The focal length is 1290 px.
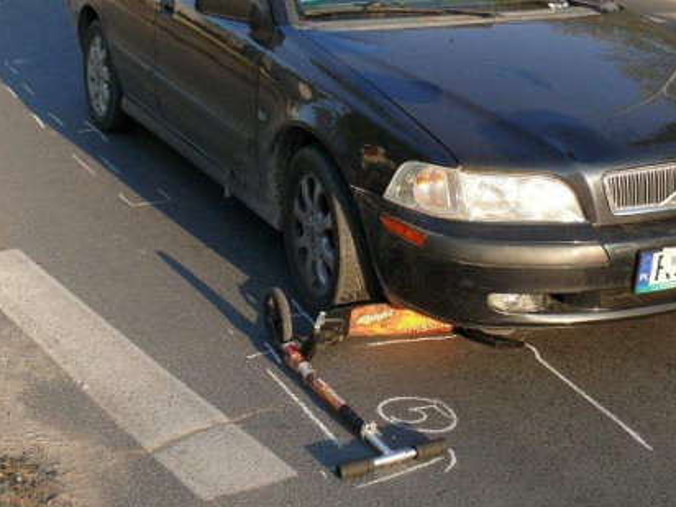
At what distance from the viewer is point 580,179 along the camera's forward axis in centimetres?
428

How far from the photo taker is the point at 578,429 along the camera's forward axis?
4379 mm

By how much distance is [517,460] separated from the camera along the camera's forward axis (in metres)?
4.18

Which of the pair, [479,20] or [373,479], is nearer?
[373,479]

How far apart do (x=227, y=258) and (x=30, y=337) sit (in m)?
1.16

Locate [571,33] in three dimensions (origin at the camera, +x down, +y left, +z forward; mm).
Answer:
(-912, -970, 5357)

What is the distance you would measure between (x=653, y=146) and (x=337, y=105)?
1161 mm

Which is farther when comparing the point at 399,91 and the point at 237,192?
the point at 237,192

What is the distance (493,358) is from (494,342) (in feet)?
0.22

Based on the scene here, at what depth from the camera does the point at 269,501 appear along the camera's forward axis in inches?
154

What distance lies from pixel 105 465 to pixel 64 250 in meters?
2.10

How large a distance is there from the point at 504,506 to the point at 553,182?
1.08m

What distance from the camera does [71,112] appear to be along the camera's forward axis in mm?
8573

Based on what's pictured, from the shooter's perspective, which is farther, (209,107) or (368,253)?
(209,107)

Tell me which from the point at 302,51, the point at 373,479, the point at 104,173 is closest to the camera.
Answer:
the point at 373,479

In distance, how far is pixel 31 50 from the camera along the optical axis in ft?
34.5

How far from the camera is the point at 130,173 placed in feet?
23.7

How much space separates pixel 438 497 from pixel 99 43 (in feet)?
15.1

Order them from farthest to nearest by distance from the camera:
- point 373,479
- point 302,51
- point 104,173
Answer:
point 104,173 → point 302,51 → point 373,479

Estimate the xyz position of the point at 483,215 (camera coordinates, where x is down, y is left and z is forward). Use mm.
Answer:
(-126, -484, 4326)

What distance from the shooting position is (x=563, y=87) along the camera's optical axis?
4.75 m

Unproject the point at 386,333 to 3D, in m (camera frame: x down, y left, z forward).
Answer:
(0.30, -0.18, 4.94)

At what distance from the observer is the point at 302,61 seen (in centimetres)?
509
